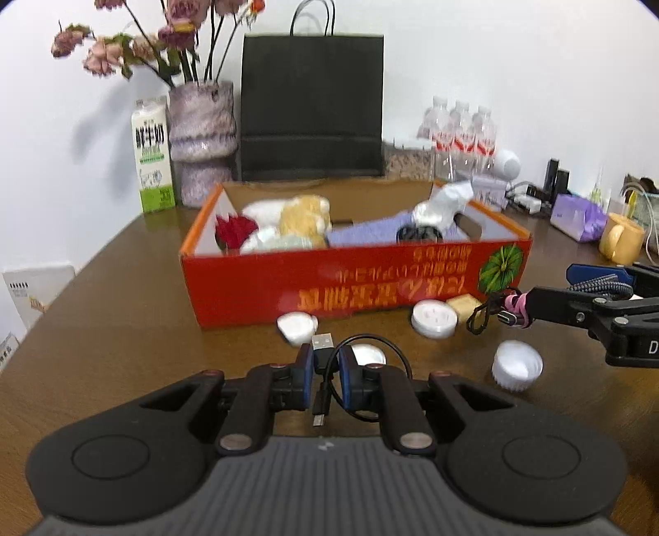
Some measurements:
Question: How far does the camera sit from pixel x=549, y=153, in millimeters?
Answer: about 665 millimeters

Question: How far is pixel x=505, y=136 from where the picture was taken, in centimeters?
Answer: about 64.0 centimeters

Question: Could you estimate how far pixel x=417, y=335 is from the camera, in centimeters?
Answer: about 24.8 centimeters

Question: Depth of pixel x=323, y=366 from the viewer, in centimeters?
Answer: about 13.0 centimeters

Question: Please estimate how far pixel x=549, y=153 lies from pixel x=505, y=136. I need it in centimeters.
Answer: about 18.3 centimeters

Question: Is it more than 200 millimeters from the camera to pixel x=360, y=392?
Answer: no

